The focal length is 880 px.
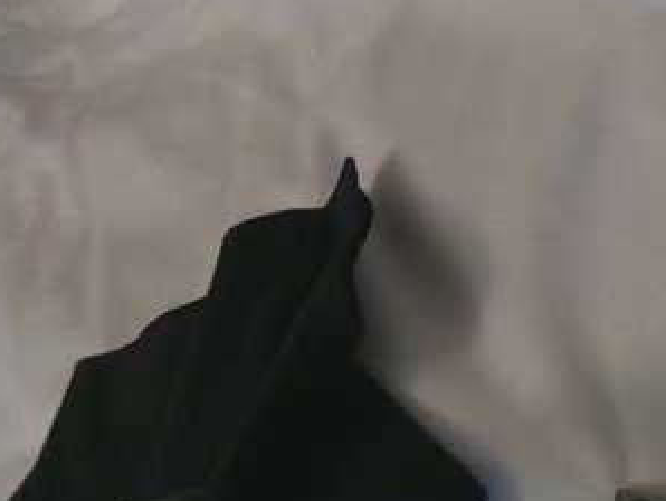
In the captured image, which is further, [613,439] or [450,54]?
[450,54]

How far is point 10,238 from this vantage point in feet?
1.714

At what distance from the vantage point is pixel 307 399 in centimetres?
26.6

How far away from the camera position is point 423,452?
23.6cm

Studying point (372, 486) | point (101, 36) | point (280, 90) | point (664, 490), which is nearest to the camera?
point (664, 490)

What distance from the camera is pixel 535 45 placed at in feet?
0.902

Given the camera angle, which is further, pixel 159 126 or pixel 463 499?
pixel 159 126

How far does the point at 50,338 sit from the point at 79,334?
26mm

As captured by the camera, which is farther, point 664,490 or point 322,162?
point 322,162

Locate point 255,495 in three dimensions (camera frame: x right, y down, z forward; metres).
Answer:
(-0.023, 0.074, 0.261)

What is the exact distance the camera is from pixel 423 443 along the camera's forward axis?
0.237m

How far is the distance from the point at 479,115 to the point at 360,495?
0.411 feet

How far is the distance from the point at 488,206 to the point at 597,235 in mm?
42

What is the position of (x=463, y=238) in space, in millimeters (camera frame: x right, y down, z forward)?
(40, -3, 266)

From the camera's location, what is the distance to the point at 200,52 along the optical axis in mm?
499

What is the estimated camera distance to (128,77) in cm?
55.1

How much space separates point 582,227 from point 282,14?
0.252 m

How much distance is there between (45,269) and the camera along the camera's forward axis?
474mm

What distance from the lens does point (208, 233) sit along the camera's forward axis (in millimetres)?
390

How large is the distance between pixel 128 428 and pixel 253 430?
0.287ft

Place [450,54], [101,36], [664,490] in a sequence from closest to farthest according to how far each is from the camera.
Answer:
[664,490] → [450,54] → [101,36]

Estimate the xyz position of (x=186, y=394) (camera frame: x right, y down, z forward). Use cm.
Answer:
(-5.0, 5.0, 30.2)

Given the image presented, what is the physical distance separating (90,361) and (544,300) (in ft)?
0.697
